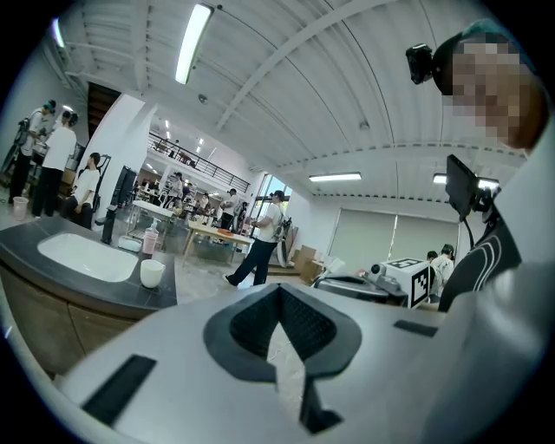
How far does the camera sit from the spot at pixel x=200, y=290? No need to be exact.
~146 cm.

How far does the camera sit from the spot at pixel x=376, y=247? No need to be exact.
~275 cm.

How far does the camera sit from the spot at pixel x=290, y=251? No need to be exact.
~435 cm.

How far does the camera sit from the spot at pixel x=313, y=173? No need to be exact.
~295 cm.

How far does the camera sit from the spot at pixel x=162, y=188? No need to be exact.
~445 cm.

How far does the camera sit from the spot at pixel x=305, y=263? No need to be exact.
~354 cm.

